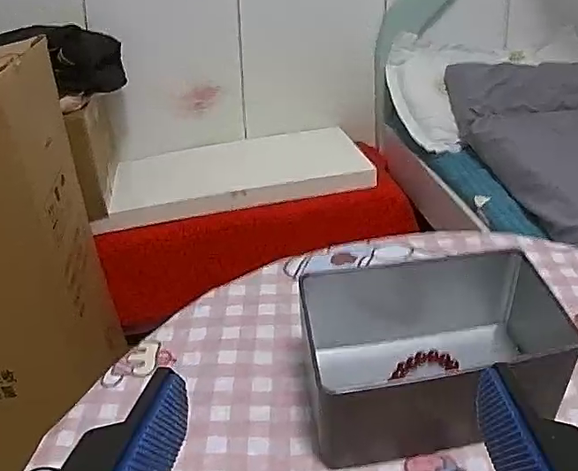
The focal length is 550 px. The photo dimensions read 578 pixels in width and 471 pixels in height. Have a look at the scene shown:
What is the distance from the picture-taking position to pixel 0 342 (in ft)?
2.69

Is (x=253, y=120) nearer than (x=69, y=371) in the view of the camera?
No

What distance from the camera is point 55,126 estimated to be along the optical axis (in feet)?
2.97

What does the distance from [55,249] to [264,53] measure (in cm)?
80.9

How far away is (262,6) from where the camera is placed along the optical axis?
130.8 centimetres

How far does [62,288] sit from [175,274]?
41.4 centimetres

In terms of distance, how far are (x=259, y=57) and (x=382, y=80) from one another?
340 millimetres

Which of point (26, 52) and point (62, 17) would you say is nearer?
point (26, 52)

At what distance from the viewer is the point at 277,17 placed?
4.361 ft

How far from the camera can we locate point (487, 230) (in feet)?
3.31

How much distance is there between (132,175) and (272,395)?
110.7 cm

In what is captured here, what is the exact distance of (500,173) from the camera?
1.07 m

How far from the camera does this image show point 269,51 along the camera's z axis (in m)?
1.37

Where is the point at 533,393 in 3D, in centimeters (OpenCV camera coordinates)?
(12.8, 8.4, 26.1)

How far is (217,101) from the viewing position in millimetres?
1415

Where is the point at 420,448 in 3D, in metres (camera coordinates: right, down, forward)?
(0.069, 0.115, 0.274)

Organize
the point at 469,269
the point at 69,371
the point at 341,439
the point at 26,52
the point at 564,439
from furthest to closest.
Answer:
the point at 69,371, the point at 26,52, the point at 469,269, the point at 341,439, the point at 564,439

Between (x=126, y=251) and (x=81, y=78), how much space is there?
1.265 feet

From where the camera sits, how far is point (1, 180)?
0.69 meters

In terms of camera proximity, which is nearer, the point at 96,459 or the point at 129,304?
the point at 96,459

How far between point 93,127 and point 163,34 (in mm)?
337

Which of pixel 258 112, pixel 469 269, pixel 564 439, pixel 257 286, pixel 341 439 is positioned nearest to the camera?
pixel 564 439

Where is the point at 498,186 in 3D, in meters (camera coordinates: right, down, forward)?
(0.429, -0.102, 1.070)
